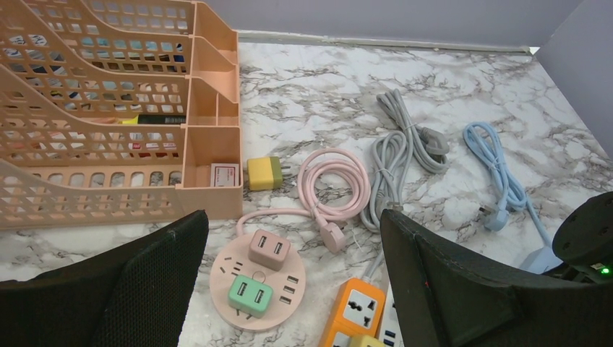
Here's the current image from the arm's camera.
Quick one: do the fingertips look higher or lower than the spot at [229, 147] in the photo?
In the photo, the fingertips appear lower than the spot at [229, 147].
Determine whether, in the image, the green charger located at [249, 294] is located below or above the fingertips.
In the image, the green charger located at [249, 294] is below the fingertips.
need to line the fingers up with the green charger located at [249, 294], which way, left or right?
Confirmed: left.
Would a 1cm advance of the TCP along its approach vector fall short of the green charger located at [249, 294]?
Yes
